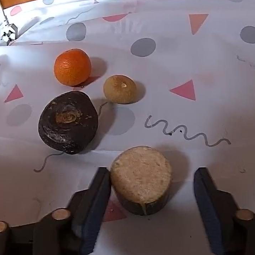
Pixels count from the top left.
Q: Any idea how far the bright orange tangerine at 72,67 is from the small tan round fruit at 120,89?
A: 57 mm.
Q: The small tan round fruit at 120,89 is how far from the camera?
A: 184 mm.
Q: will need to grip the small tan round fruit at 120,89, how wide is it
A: 31 mm.
